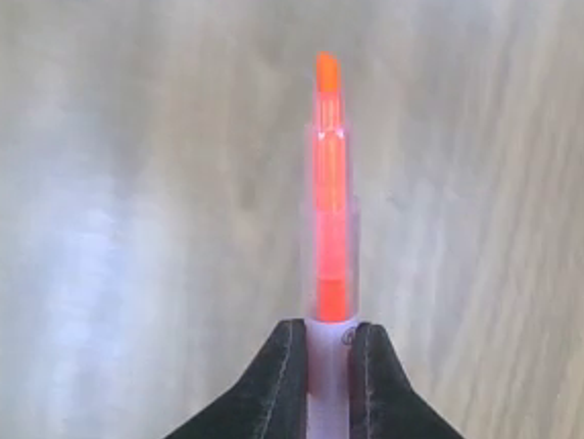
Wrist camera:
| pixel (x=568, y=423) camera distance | 0.290 metres |
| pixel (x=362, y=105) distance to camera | 0.259 metres |
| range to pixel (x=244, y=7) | 0.250 metres |
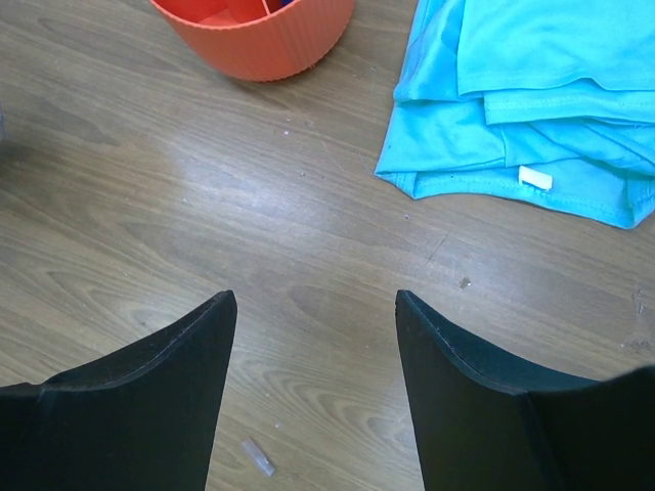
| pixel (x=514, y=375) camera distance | 0.070 metres |
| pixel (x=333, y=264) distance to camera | 0.321 metres |
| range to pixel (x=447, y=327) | 0.104 metres |
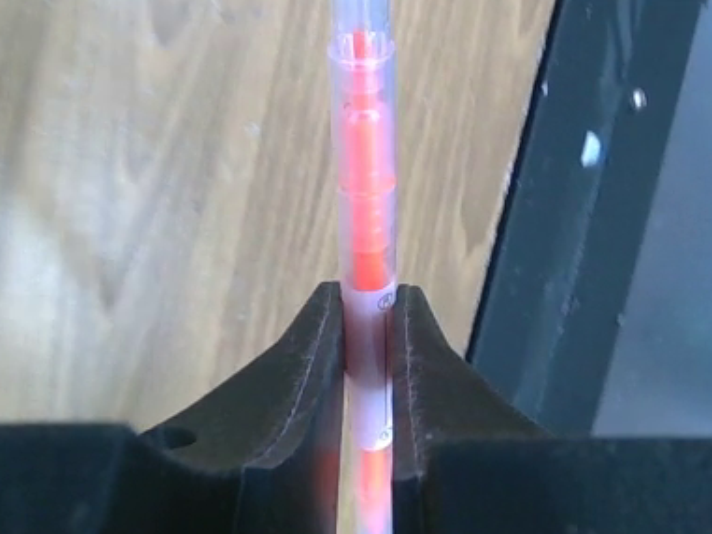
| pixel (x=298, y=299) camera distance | 0.304 metres |
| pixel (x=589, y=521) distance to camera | 0.032 metres |
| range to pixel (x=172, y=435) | 0.076 metres |
